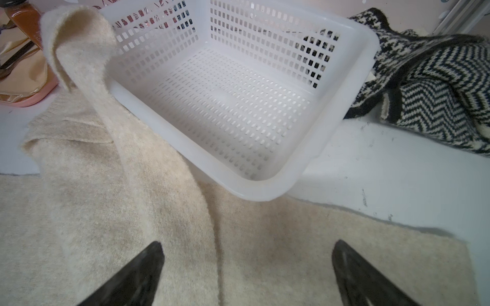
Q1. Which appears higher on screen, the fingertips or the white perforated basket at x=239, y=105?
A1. the white perforated basket at x=239, y=105

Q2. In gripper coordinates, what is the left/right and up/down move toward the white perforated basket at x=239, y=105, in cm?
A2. 1.1 cm to the left, 2.1 cm up

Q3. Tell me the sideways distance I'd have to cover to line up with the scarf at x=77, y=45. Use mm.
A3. 196 mm to the left

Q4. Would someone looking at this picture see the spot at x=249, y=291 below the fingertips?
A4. yes

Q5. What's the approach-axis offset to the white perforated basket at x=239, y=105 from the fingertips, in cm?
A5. 24.1 cm

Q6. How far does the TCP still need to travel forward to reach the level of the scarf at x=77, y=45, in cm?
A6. 16.7 cm

